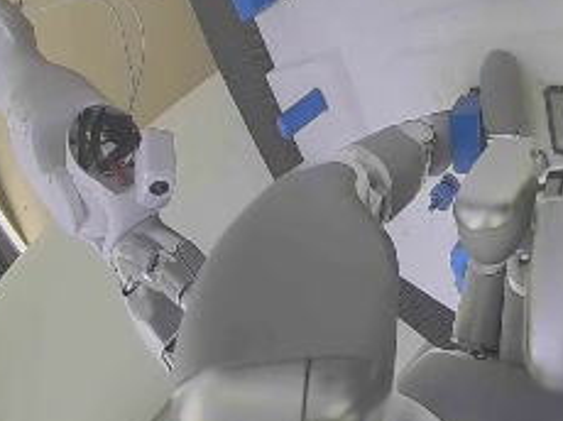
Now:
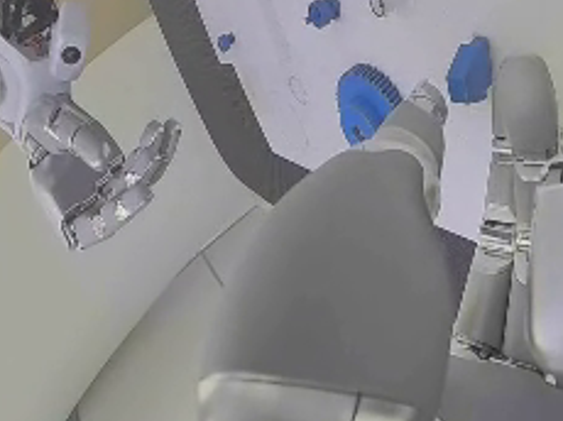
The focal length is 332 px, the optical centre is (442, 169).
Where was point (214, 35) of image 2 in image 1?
[308, 154]
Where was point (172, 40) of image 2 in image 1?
[252, 125]
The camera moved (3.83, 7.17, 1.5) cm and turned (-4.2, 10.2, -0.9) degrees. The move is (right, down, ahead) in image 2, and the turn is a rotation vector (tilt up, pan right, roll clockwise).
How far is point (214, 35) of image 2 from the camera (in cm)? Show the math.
Same point in image 1: (308, 154)
Lens distortion: too large to triangulate
Depth ≈ 28.2 cm
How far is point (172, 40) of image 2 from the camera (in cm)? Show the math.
Same point in image 1: (252, 125)
Lens distortion: too large to triangulate
Depth ≈ 43.4 cm
